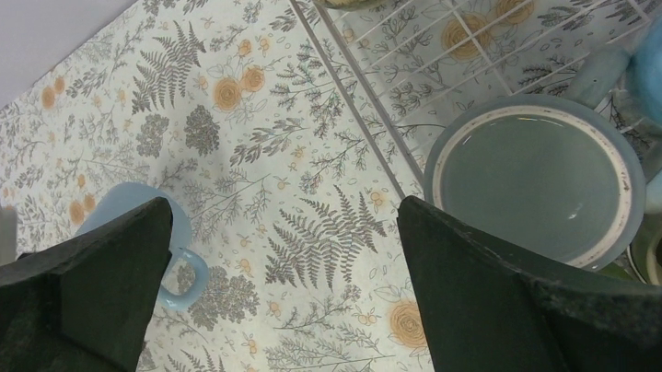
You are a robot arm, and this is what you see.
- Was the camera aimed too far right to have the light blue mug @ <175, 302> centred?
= yes
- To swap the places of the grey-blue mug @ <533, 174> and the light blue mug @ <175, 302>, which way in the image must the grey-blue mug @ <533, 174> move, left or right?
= left
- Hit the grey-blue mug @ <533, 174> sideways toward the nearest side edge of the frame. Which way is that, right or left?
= right
